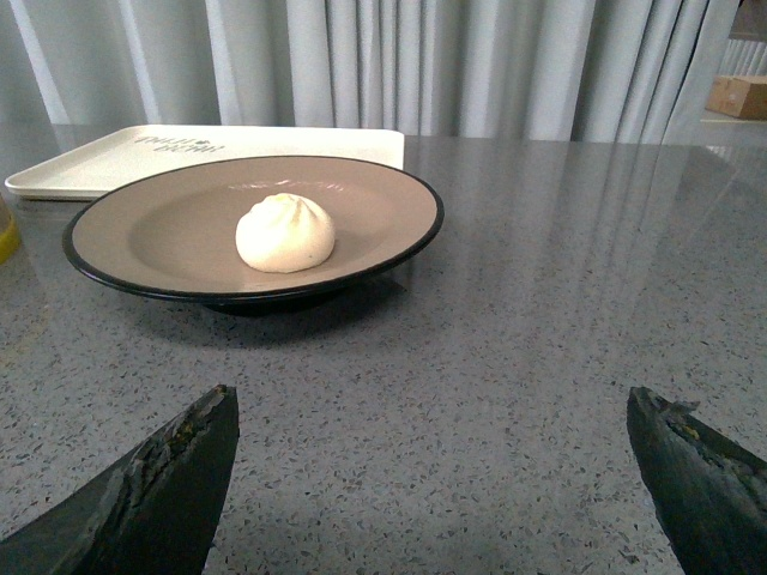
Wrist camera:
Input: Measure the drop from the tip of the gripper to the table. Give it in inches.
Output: 3.3
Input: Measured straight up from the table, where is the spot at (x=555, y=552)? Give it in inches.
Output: 0.0
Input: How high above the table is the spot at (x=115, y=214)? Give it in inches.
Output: 1.6
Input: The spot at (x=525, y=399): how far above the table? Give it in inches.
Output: 0.0
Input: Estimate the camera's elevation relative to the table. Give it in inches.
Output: 6.0
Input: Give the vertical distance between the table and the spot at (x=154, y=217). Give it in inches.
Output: 1.2
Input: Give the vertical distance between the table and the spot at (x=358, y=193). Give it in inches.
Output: 1.3
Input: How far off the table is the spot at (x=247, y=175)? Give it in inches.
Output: 1.5
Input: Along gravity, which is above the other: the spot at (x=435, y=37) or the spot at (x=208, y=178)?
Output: spot at (x=435, y=37)
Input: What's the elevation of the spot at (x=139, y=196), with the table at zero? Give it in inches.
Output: 1.7
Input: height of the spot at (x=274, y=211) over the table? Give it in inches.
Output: 2.1
